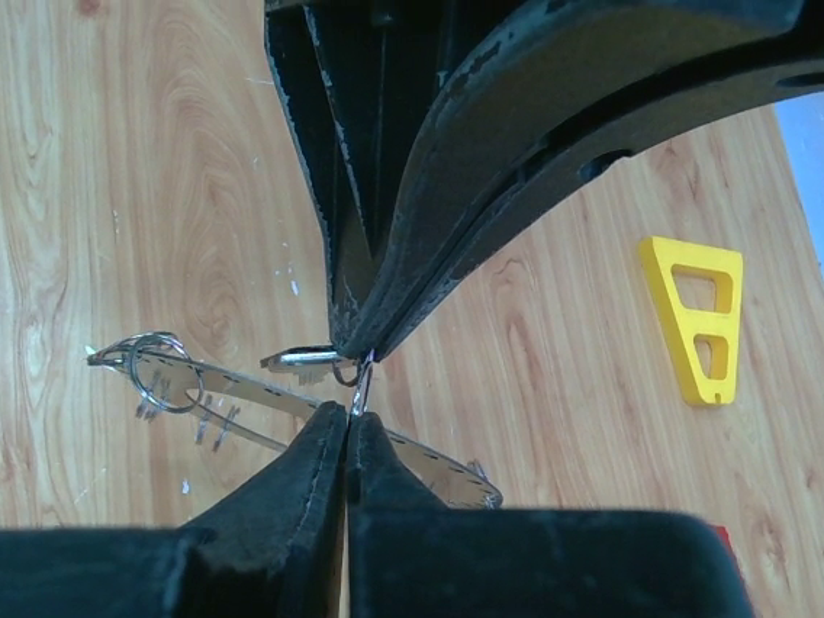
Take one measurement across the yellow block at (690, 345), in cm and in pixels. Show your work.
Real size ~ 12.3 cm
Opposite edges: (690, 242), (690, 402)
Size in pixels = 402 - 242 = 160 px
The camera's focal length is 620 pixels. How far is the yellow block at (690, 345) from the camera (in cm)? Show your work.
Distance from the camera = focal length * real size / size in pixels = 620 * 12.3 / 160 = 47.7 cm
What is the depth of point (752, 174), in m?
0.550
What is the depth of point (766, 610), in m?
0.452
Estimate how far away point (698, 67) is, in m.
0.070
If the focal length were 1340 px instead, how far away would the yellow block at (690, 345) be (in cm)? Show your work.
Distance from the camera = focal length * real size / size in pixels = 1340 * 12.3 / 160 = 103.0 cm
